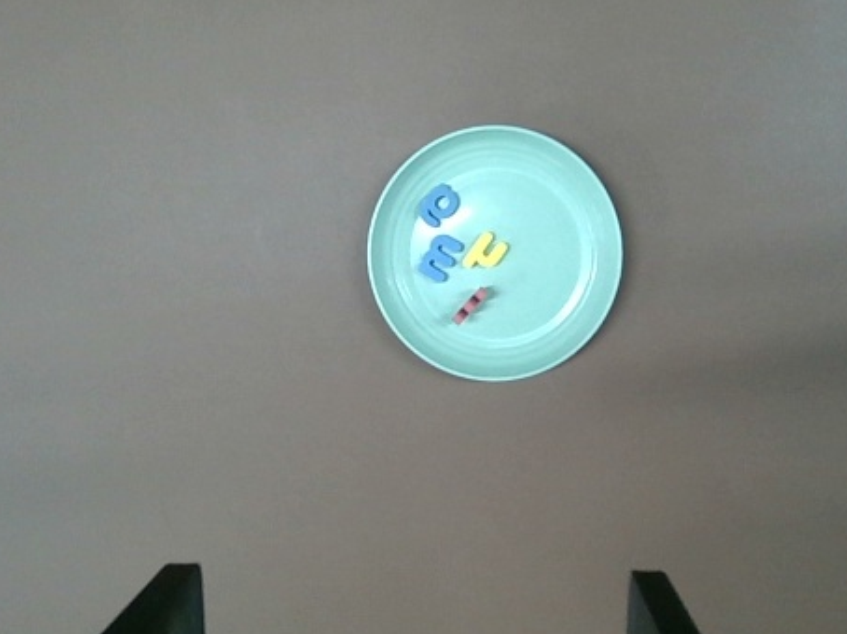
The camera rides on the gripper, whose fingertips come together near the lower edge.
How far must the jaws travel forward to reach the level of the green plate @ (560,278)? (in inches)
16.7 inches

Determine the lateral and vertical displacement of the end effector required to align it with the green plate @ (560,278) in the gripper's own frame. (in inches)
right: 3.5 inches, up: 2.7 inches

